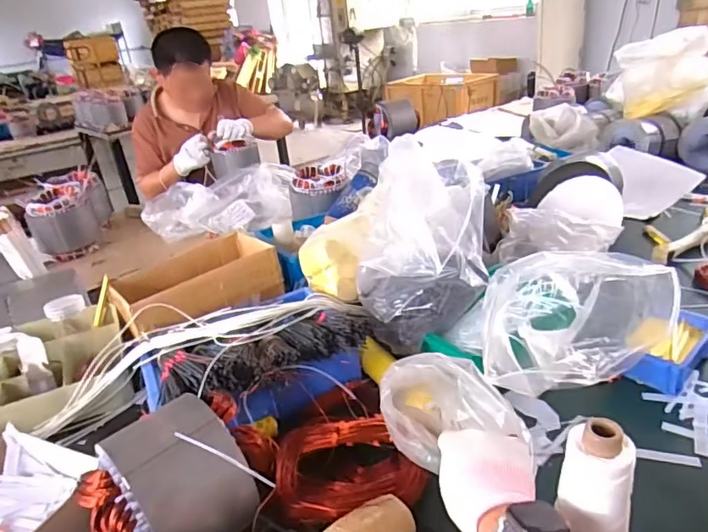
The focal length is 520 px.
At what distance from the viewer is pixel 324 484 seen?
2.026 feet

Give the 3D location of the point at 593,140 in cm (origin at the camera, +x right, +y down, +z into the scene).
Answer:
(76.3, -40.1, 165.9)

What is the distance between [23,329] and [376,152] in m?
0.916

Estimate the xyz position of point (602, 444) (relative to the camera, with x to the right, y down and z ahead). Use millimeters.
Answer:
(204, 146, 426)

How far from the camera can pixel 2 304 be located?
0.894 meters

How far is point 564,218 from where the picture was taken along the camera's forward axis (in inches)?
39.23

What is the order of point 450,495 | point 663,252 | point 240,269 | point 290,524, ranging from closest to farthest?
point 450,495 < point 290,524 < point 240,269 < point 663,252

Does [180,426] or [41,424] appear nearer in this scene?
[180,426]

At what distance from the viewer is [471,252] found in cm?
78.7

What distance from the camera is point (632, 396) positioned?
0.715 meters

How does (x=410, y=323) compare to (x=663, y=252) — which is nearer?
(x=410, y=323)

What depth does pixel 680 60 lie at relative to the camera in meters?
1.646

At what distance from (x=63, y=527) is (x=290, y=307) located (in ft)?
1.338

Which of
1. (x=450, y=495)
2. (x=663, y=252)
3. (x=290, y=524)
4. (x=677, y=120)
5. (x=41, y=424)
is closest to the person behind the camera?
(x=450, y=495)

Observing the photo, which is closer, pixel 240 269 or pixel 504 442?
pixel 504 442

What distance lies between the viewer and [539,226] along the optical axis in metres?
1.015

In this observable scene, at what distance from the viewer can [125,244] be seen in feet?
4.934

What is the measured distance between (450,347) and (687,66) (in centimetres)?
147.5

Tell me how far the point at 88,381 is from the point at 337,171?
78.1 centimetres

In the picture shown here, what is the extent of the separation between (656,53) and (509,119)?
31.55 inches

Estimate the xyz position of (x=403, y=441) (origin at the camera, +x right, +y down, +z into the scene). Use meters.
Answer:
(0.054, 0.192, 0.570)

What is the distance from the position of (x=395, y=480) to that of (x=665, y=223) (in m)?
0.978

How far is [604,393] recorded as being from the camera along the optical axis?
0.737 meters
